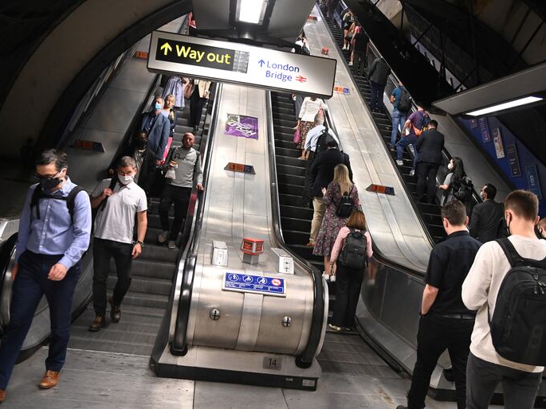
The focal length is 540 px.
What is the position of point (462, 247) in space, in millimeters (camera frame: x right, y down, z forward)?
(1428, 321, 4029)

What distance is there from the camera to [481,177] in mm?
13274

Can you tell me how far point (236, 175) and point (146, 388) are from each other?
6.46 meters

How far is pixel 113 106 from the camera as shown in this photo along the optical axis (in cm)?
1165

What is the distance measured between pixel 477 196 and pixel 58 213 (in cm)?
917

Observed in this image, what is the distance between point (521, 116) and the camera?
502 inches

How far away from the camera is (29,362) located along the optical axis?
16.1 ft

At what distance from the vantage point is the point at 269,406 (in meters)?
4.60

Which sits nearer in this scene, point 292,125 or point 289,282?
point 289,282

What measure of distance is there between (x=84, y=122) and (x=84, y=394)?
25.7 ft

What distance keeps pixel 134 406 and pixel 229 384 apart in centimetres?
107

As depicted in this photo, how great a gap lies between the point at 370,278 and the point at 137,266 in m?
3.49

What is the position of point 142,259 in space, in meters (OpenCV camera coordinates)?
(-1.97, 0.83, 8.15)

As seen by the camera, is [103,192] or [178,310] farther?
[103,192]

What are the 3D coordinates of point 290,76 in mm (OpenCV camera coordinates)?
(253, -1843, 7758)

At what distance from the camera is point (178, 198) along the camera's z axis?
873 cm

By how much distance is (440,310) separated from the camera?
4.00 m

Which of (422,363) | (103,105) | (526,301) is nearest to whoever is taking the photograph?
(526,301)

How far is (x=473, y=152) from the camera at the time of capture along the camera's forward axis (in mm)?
14170

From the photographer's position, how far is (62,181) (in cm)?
435

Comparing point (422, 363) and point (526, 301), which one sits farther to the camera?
point (422, 363)

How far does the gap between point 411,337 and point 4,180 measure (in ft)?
23.4

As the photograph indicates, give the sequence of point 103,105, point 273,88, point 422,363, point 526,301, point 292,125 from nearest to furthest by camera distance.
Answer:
point 526,301, point 422,363, point 273,88, point 103,105, point 292,125
